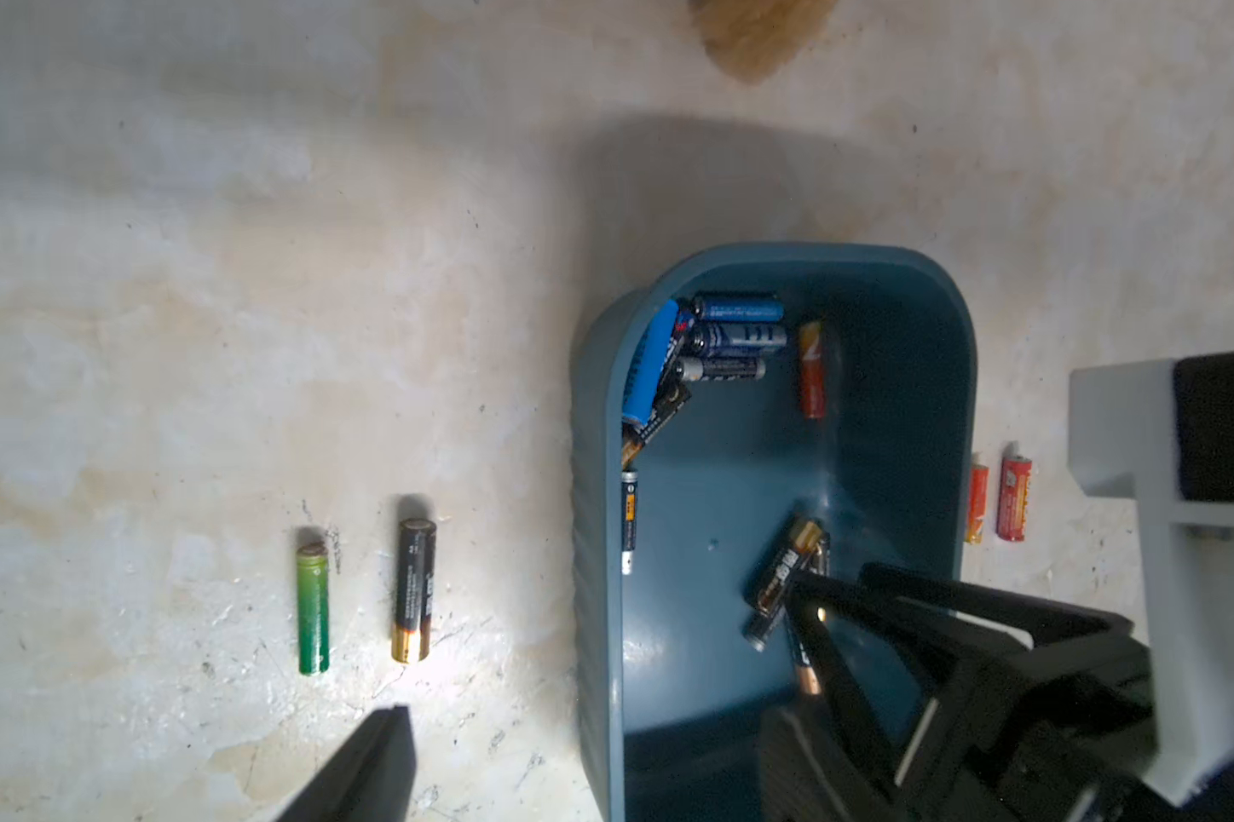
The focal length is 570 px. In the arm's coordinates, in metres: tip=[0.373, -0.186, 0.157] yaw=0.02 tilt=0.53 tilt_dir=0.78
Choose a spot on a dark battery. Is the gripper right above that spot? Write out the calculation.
Dark battery: pixel (415, 535)
Where the gripper would land: (459, 509)
Error right in the picture ≈ -0.018 m
Error up in the picture ≈ -0.004 m
Picture right, in the arm's axes = (cos(yaw), sin(yaw)) = (cos(0.02), sin(0.02)) = (1.000, 0.020)
Picture up, in the arm's axes = (-sin(yaw), cos(yaw)) = (-0.020, 1.000)
Move = error right × picture right + error up × picture up = -0.018 × (1.000, 0.020) + (-0.004) × (-0.020, 1.000) = (-0.018, -0.004) m
Target = tip + move = (0.373, -0.186) + (-0.018, -0.004) = (0.355, -0.190) m
Length of the move = √((-0.018)² + (-0.004)²) = 0.018 m
Lined up (within 0.02 m)? 0.018 < 0.02, so yes
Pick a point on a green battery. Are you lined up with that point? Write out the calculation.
Green battery: pixel (313, 556)
Where the gripper would land: (459, 509)
Error right in the picture ≈ -0.051 m
Error up in the picture ≈ -0.008 m
Picture right, in the arm's axes = (cos(yaw), sin(yaw)) = (cos(0.02), sin(0.02)) = (1.000, 0.020)
Picture up, in the arm's axes = (-sin(yaw), cos(yaw)) = (-0.020, 1.000)
Move = error right × picture right + error up × picture up = -0.051 × (1.000, 0.020) + (-0.008) × (-0.020, 1.000) = (-0.051, -0.009) m
Target = tip + move = (0.373, -0.186) + (-0.051, -0.009) = (0.322, -0.195) m
Length of the move = √((-0.051)² + (-0.009)²) = 0.052 m
Lined up (within 0.02 m)? 0.052 ≥ 0.02, so no
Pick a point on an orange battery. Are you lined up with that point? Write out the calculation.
Orange battery: pixel (1017, 468)
Where the gripper would land: (459, 509)
Error right in the picture ≈ 0.324 m
Error up in the picture ≈ -0.008 m, after correcting for the viewing angle (in raw pixels, the point is above the landing spot)
Picture right, in the arm's axes = (cos(yaw), sin(yaw)) = (cos(0.02), sin(0.02)) = (1.000, 0.020)
Picture up, in the arm's axes = (-sin(yaw), cos(yaw)) = (-0.020, 1.000)
Move = error right × picture right + error up × picture up = 0.324 × (1.000, 0.020) + (-0.008) × (-0.020, 1.000) = (0.324, -0.002) m
Target = tip + move = (0.373, -0.186) + (0.324, -0.002) = (0.697, -0.188) m
Length of the move = √(0.324² + (-0.002)²) = 0.324 m
Lined up (within 0.02 m)? 0.324 ≥ 0.02, so no
